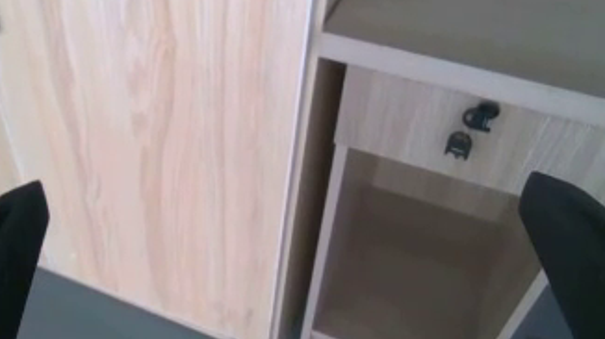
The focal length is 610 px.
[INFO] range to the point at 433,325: 41 in
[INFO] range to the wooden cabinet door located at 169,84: 28 in
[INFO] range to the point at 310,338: 40 in
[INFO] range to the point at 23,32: 28 in
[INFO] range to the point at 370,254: 44 in
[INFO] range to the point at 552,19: 27 in
